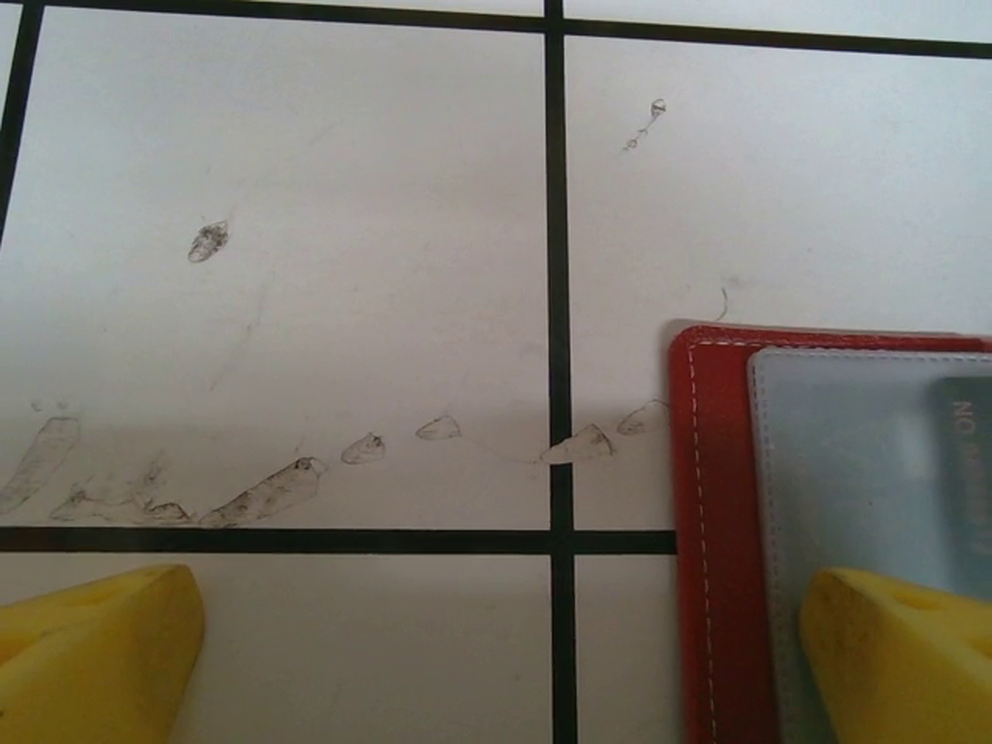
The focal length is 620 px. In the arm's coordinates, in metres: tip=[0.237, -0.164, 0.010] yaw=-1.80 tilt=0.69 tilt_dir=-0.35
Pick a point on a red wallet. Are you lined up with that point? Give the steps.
Red wallet: pixel (729, 682)
Spot straight below the gripper: (498, 593)
Error right in the picture ≈ 0.037 m
Error up in the picture ≈ -0.014 m
Picture right, in the arm's axes = (cos(yaw), sin(yaw)) = (cos(-1.80), sin(-1.80)) = (-0.227, -0.974)
Picture up, in the arm's axes = (-sin(yaw), cos(yaw)) = (0.974, -0.227)
Move = error right * picture right + error up * picture up = 0.037 * (-0.227, -0.974) + (-0.014) * (0.974, -0.227) = (-0.022, -0.033) m
Goal = tip + move = (0.237, -0.164) + (-0.022, -0.033) = (0.215, -0.197) m
Length of the move = sqrt((-0.022)^2 + (-0.033)^2) = 0.040 m
Lined up (within 0.02 m)? 0.040 >= 0.02, so no
